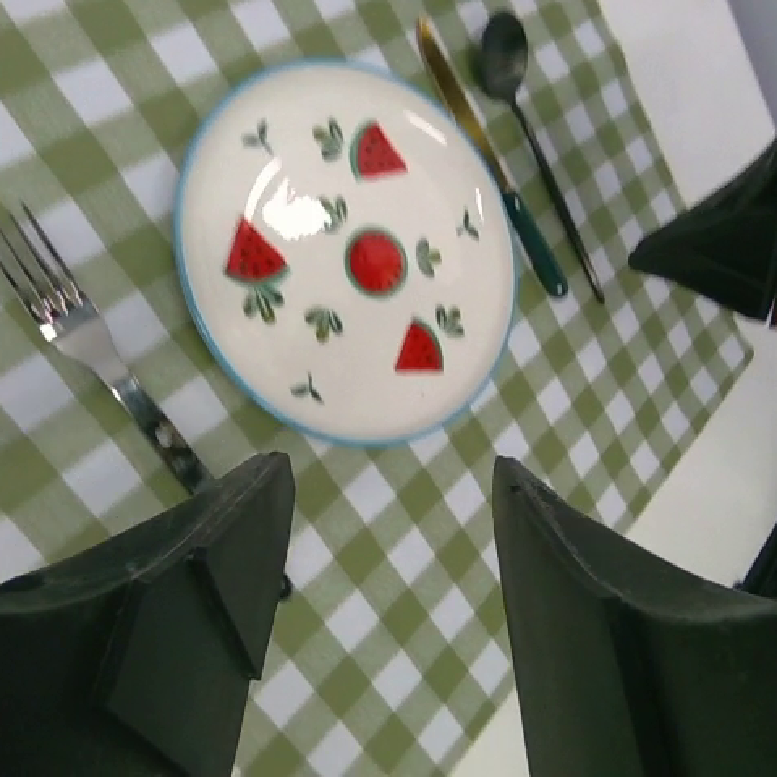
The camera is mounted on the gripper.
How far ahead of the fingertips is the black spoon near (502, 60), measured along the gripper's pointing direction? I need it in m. approximately 0.345 metres
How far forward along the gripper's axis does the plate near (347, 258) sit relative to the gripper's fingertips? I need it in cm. approximately 19.3 centimetres
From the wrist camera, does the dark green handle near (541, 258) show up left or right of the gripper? right
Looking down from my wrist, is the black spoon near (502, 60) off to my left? no
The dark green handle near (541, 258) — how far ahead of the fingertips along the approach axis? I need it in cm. approximately 25.9 centimetres
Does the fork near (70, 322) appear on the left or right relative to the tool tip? left
